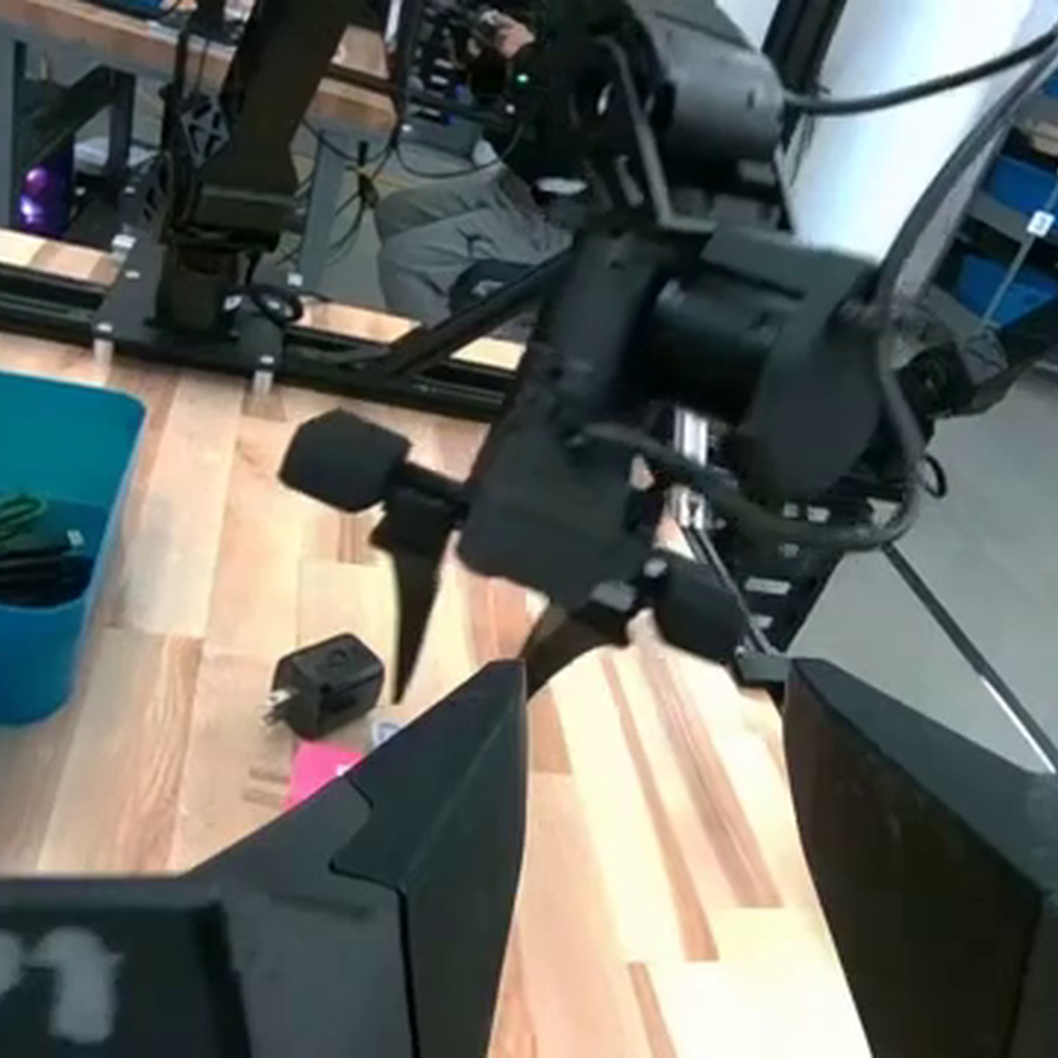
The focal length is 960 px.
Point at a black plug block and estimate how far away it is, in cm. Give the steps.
Pixel: (327, 677)
Edge pixels: (272, 711), (377, 659)
Span in pixels = sqrt((377 - 272)^2 + (711 - 659)^2) = 117 px
True span: about 5.2 cm
Distance = focal length * true span / span in pixels = 960 * 5.2 / 117 = 42.7 cm
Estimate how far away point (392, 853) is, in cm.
6.3
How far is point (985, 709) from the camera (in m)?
2.43
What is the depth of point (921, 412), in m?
0.85
